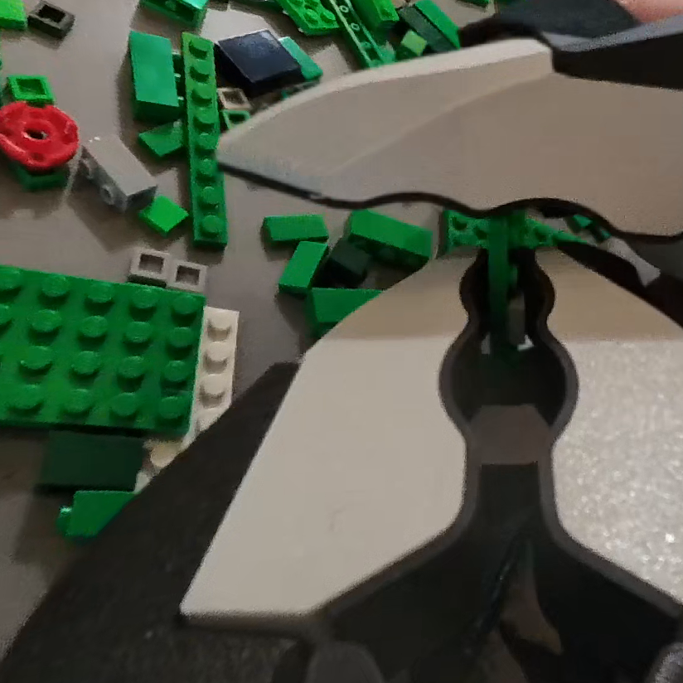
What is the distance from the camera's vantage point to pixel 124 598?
7.4 centimetres

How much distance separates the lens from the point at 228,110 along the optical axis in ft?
0.640

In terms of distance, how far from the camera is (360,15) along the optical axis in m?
0.236

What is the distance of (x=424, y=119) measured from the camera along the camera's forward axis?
0.102 m

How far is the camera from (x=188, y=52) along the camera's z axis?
193 mm

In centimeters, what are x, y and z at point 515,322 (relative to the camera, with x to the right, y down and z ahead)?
(3.4, -0.4, 12.3)

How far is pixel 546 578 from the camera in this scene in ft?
0.239

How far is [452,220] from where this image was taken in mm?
203

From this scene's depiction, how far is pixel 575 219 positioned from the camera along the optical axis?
0.224 meters

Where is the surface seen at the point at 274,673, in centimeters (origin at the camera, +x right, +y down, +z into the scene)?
(-0.5, 2.9, 6.4)

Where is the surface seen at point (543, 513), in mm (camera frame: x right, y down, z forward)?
(23, 19, 72)

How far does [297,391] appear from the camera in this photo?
0.311 ft
